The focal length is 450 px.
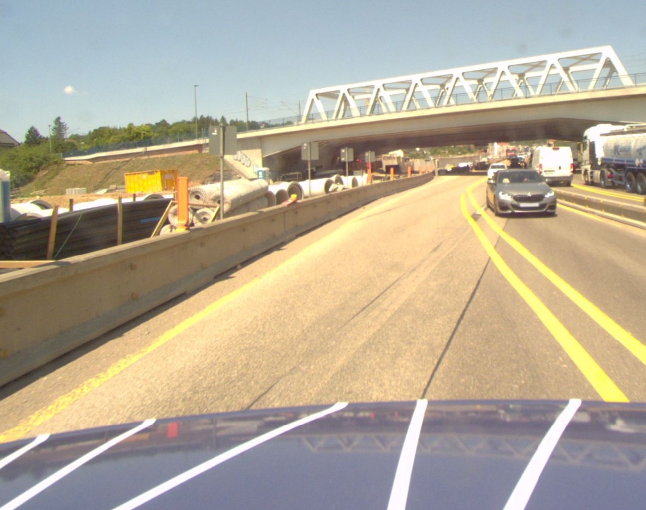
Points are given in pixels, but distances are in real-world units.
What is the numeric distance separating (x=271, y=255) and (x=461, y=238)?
4260 millimetres

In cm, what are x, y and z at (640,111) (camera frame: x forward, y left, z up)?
(3426, -2844, 1242)

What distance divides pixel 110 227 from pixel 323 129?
165 ft

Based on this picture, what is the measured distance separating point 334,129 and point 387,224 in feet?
151

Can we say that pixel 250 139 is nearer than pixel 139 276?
No

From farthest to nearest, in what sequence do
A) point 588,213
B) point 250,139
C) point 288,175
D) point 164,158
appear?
point 164,158
point 250,139
point 288,175
point 588,213

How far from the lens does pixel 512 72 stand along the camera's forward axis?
56057 mm

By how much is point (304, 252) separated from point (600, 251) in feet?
19.4

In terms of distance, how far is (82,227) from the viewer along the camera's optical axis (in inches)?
383

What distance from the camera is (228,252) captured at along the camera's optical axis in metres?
7.71

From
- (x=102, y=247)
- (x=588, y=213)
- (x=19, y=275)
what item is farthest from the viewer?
(x=588, y=213)

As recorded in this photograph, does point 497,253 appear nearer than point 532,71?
Yes

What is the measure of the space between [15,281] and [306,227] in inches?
235

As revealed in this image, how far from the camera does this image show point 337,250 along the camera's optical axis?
9661 mm

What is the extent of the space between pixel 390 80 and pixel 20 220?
63.0m

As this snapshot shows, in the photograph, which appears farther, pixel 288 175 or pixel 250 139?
pixel 250 139

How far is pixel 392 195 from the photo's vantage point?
81.9 feet

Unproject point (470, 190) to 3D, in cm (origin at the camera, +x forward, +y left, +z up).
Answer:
(2594, -900, 373)

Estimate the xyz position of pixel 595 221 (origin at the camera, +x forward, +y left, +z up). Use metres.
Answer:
(11.55, -7.75, 0.82)

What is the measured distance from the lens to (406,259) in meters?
8.29

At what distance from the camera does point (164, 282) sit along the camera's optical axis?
615cm

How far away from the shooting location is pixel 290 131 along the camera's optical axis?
6059cm

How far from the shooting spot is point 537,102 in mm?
38611
